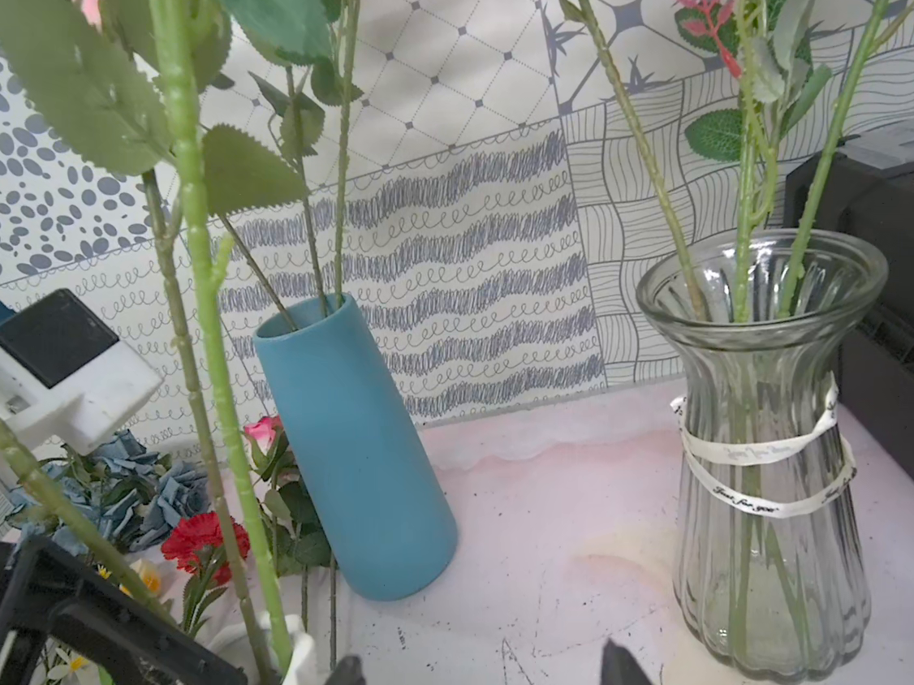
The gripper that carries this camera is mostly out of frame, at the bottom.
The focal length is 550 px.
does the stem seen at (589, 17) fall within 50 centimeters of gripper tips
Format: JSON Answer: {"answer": true}
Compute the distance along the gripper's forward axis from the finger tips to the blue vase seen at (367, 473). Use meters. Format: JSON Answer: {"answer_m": 0.25}
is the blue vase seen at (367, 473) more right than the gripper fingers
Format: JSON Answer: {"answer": false}
